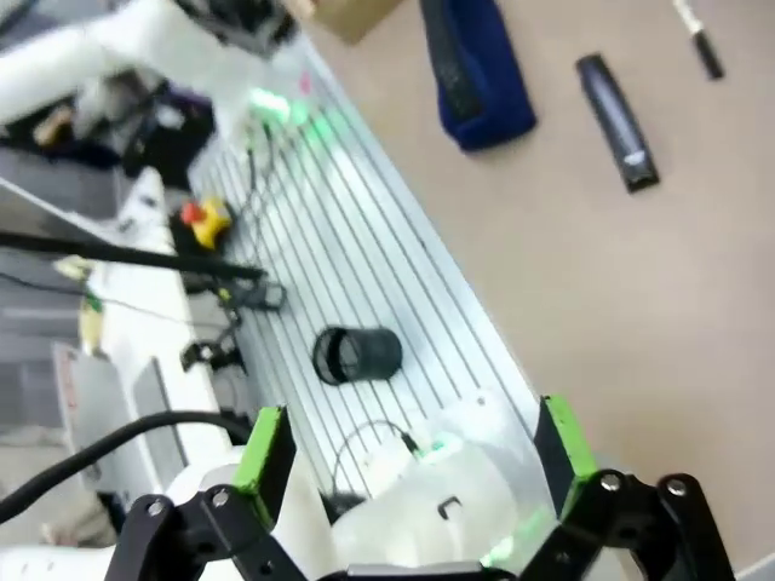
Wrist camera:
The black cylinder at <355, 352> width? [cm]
6.9 cm
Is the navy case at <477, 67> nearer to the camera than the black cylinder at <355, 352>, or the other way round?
the navy case
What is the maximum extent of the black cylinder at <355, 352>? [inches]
4.9 in
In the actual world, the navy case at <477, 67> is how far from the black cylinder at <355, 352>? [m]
0.370 m
